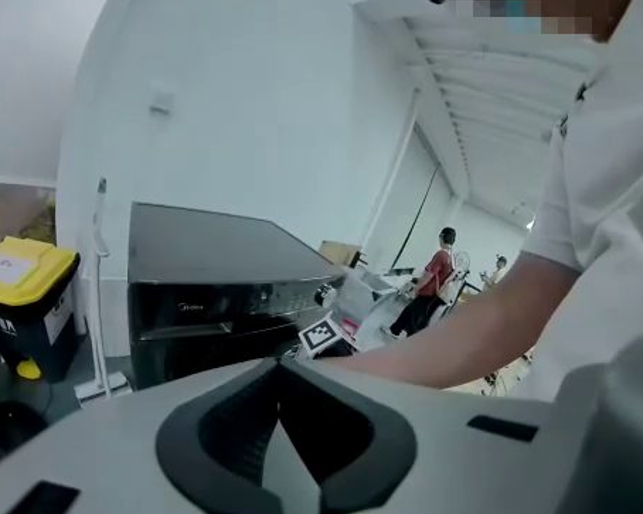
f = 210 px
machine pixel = x=207, y=281
